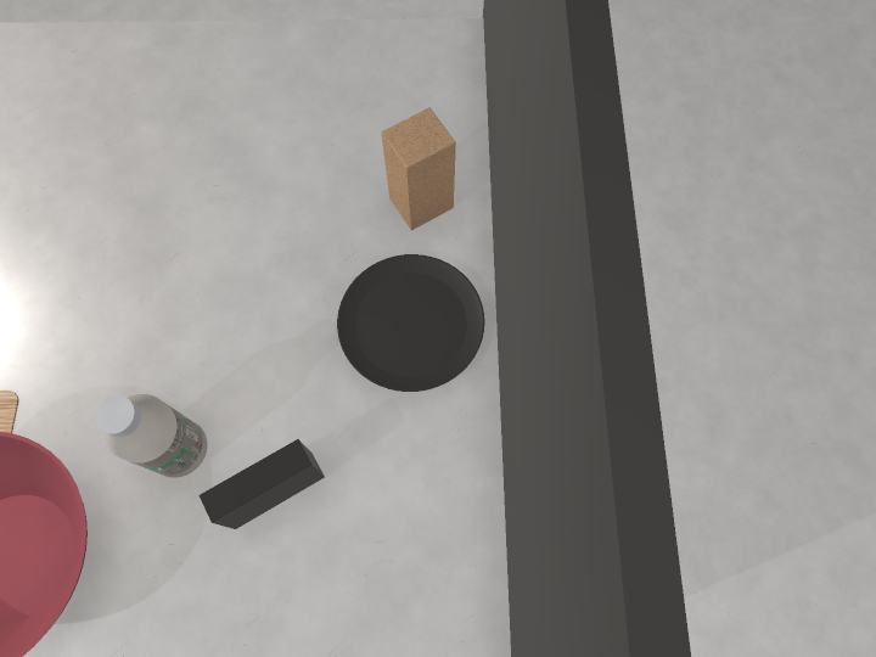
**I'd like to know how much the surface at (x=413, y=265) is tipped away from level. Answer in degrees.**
24

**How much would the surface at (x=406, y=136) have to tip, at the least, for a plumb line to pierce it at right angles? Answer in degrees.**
0

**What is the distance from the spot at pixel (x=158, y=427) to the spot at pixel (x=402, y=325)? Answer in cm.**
25.0

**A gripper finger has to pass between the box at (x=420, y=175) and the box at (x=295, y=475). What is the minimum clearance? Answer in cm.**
25.5

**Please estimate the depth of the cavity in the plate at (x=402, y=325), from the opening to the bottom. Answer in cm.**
0.8

